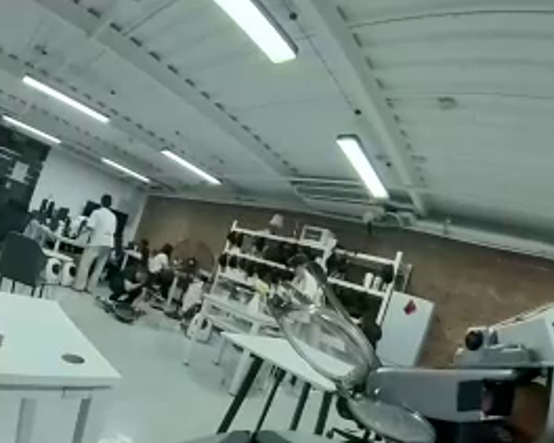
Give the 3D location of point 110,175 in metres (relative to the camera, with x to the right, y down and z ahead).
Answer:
(-2.703, -0.827, 4.814)

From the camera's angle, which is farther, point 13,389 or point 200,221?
point 200,221

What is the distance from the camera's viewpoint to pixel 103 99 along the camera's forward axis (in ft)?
13.794

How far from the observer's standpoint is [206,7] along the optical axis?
2.174m

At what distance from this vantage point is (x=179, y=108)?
3.965 meters

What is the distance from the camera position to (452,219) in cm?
414.0

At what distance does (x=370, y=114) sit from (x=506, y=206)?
2.386 metres

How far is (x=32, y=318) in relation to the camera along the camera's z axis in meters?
0.737

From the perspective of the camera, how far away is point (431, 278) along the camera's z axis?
400.2 cm

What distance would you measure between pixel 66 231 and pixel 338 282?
13.049 ft

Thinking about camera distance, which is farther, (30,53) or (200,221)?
(200,221)

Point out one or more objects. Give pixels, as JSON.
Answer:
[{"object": "glasses", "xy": [328, 343]}]

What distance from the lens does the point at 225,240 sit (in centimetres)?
512.2

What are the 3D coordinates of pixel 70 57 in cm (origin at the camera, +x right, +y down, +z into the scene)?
(-236.5, -203.7, 318.5)

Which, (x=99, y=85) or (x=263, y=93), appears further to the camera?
(x=99, y=85)

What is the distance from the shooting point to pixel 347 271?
13.698 ft

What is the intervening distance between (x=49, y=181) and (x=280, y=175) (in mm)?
3539

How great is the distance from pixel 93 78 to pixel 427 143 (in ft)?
13.160
